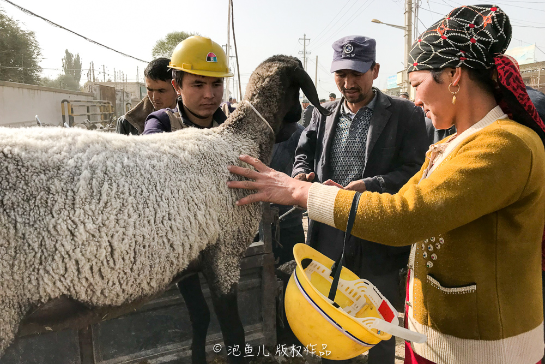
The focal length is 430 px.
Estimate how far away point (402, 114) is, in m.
1.76
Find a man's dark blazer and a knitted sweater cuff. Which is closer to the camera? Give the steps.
Man's dark blazer: pixel (380, 165), depth ≈ 173.4 cm
Knitted sweater cuff: pixel (322, 203), depth ≈ 106.6 cm
Depths: 106.6 < 173.4
Answer: knitted sweater cuff
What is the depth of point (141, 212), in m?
1.21
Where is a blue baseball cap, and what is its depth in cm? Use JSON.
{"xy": [353, 53], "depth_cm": 173.5}
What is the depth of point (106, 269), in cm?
115.8
